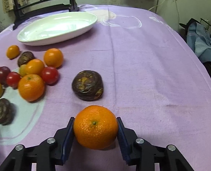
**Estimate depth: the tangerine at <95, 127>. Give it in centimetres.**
~8.8 centimeters

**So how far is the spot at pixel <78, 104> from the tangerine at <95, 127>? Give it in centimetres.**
~6.6 centimeters

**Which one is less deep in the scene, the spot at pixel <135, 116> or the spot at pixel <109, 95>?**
the spot at pixel <135, 116>

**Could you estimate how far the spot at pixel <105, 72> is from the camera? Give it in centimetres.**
~18.8 centimeters

